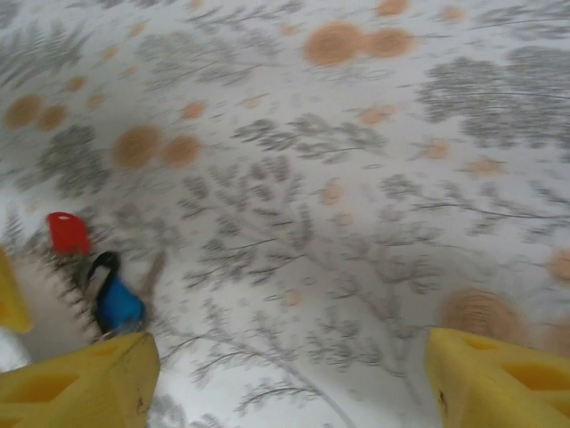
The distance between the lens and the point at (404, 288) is nineteen centimetres.
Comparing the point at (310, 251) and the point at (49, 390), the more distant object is the point at (310, 251).
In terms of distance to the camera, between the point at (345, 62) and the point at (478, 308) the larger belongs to the point at (345, 62).
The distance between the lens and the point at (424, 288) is eighteen centimetres.
